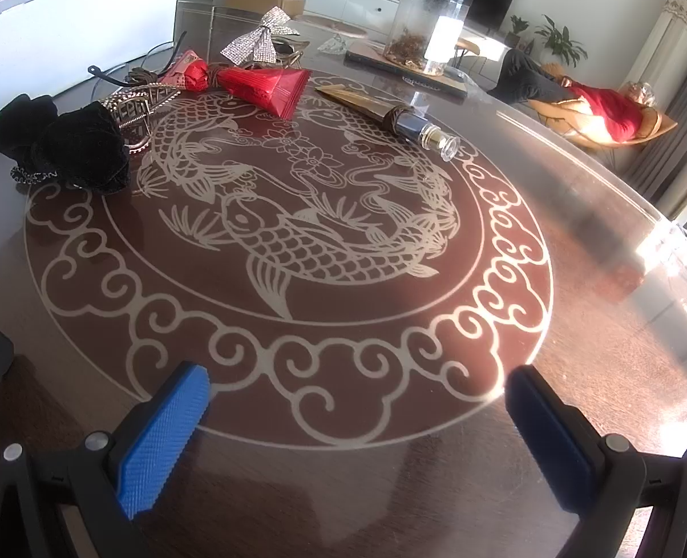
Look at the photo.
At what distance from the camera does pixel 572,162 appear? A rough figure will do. The camera is 14 in from pixel 572,162.
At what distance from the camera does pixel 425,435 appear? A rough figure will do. The camera is 5 in from pixel 425,435.
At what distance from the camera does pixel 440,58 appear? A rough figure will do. The camera is 14 in from pixel 440,58.
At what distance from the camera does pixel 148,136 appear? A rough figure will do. The camera is 7 in from pixel 148,136.
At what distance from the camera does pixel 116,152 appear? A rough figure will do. The camera is 5 in from pixel 116,152.
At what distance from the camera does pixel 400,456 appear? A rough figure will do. The camera is 5 in from pixel 400,456.
